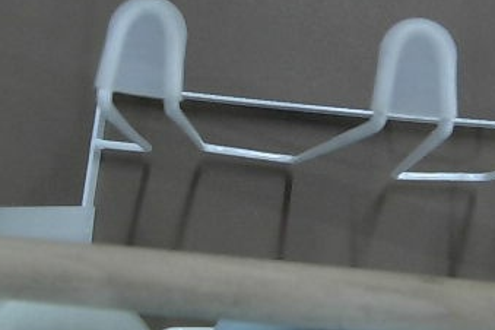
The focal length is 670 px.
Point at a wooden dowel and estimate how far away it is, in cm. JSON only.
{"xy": [165, 284], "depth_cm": 13.8}
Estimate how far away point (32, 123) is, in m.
0.316
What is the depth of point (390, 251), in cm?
31.1
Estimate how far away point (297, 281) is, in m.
0.140
